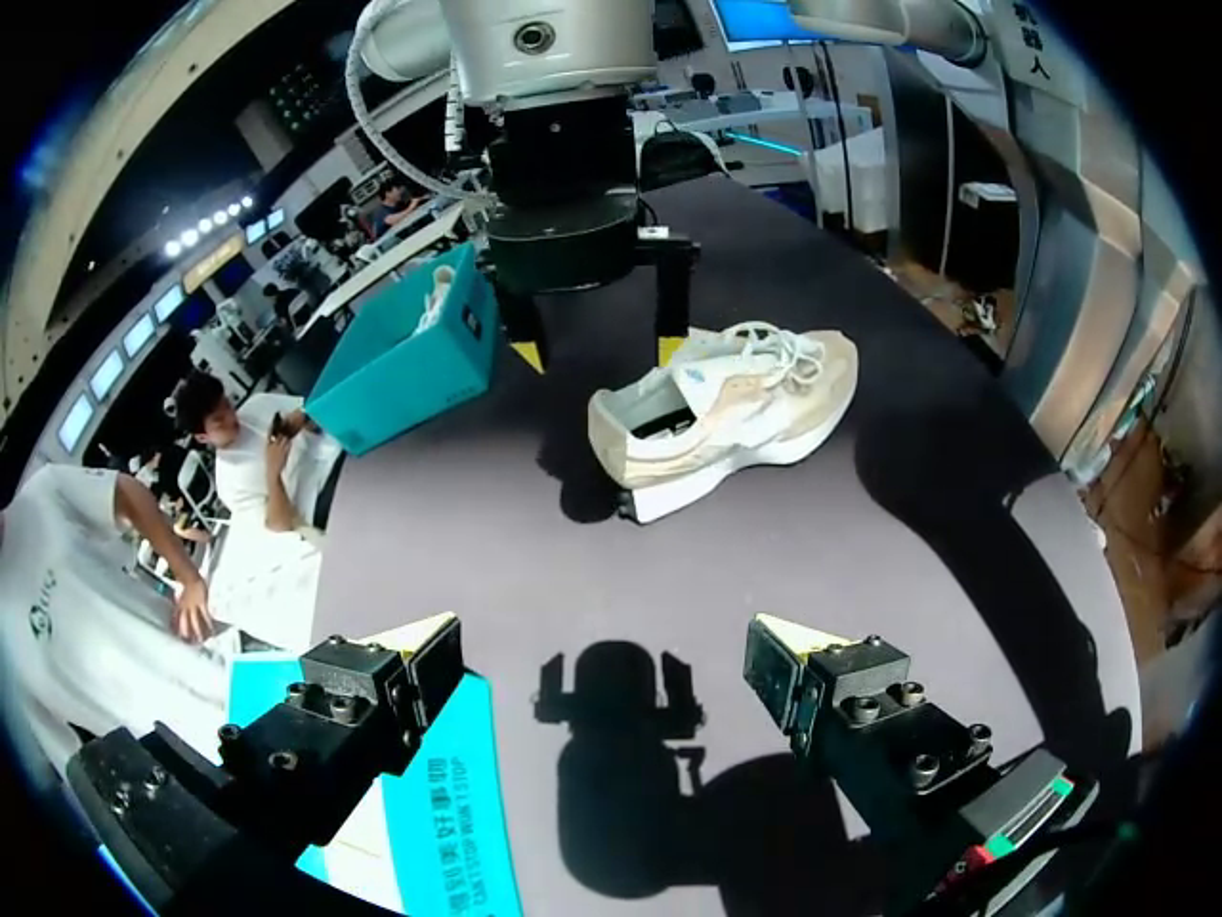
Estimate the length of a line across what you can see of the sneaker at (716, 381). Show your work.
Physical span ≈ 13.7 cm
Endpoints: (694, 327), (752, 466)
Apparent span = sqrt((752 - 694)^2 + (466 - 327)^2) = 151 px
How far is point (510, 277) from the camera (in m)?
0.158
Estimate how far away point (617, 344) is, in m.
0.545
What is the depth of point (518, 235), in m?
0.141
